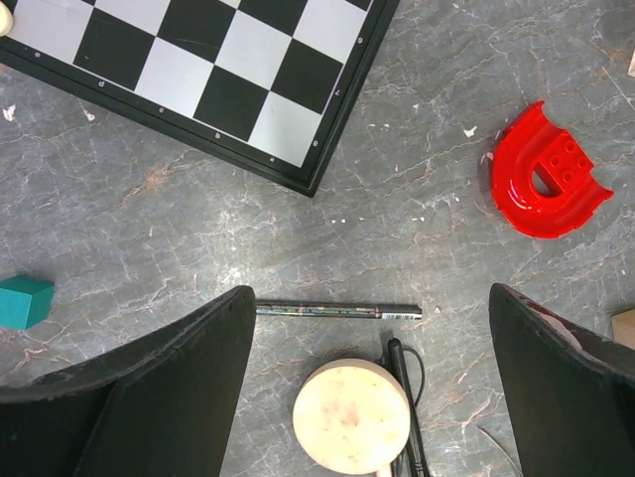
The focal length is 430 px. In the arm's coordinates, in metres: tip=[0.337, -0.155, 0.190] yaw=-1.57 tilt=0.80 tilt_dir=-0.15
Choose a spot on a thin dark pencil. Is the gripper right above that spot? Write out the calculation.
Thin dark pencil: at (336, 311)
Spot straight below the gripper: (336, 243)
Gap right in the picture: about -0.001 m
Gap up in the picture: about -0.052 m
Picture right, in the arm's axes = (cos(yaw), sin(yaw)) = (cos(-1.57), sin(-1.57)) = (0.001, -1.000)
Picture up, in the arm's axes = (-sin(yaw), cos(yaw)) = (1.000, 0.001)
Move = gap right * picture right + gap up * picture up = -0.001 * (0.001, -1.000) + (-0.052) * (1.000, 0.001) = (-0.052, 0.001) m
Goal = tip + move = (0.337, -0.155) + (-0.052, 0.001) = (0.285, -0.154) m
Distance to move = sqrt((-0.052)^2 + 0.001^2) = 0.052 m
Lined up (within 0.02 m)? 0.052 >= 0.02, so no
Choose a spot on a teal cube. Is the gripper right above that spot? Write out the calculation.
Teal cube: at (18, 301)
Spot straight below the gripper: (336, 243)
Gap right in the picture: about -0.204 m
Gap up in the picture: about -0.031 m
Picture right, in the arm's axes = (cos(yaw), sin(yaw)) = (cos(-1.57), sin(-1.57)) = (0.001, -1.000)
Picture up, in the arm's axes = (-sin(yaw), cos(yaw)) = (1.000, 0.001)
Move = gap right * picture right + gap up * picture up = -0.204 * (0.001, -1.000) + (-0.031) * (1.000, 0.001) = (-0.031, 0.204) m
Goal = tip + move = (0.337, -0.155) + (-0.031, 0.204) = (0.306, 0.049) m
Distance to move = sqrt((-0.031)^2 + 0.204^2) = 0.206 m
Lined up (within 0.02 m)? 0.206 >= 0.02, so no
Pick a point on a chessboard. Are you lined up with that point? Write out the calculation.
Chessboard: at (195, 71)
Spot straight below the gripper: (336, 243)
Gap right in the picture: about -0.086 m
Gap up in the picture: about 0.110 m
Picture right, in the arm's axes = (cos(yaw), sin(yaw)) = (cos(-1.57), sin(-1.57)) = (0.001, -1.000)
Picture up, in the arm's axes = (-sin(yaw), cos(yaw)) = (1.000, 0.001)
Move = gap right * picture right + gap up * picture up = -0.086 * (0.001, -1.000) + 0.110 * (1.000, 0.001) = (0.110, 0.086) m
Goal = tip + move = (0.337, -0.155) + (0.110, 0.086) = (0.447, -0.069) m
Distance to move = sqrt(0.110^2 + 0.086^2) = 0.140 m
Lined up (within 0.02 m)? 0.140 >= 0.02, so no
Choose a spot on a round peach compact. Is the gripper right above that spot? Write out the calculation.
Round peach compact: at (352, 415)
Spot straight below the gripper: (336, 243)
Gap right in the picture: about 0.009 m
Gap up in the picture: about -0.129 m
Picture right, in the arm's axes = (cos(yaw), sin(yaw)) = (cos(-1.57), sin(-1.57)) = (0.001, -1.000)
Picture up, in the arm's axes = (-sin(yaw), cos(yaw)) = (1.000, 0.001)
Move = gap right * picture right + gap up * picture up = 0.009 * (0.001, -1.000) + (-0.129) * (1.000, 0.001) = (-0.129, -0.009) m
Goal = tip + move = (0.337, -0.155) + (-0.129, -0.009) = (0.208, -0.164) m
Distance to move = sqrt((-0.129)^2 + (-0.009)^2) = 0.129 m
Lined up (within 0.02 m)? 0.129 >= 0.02, so no
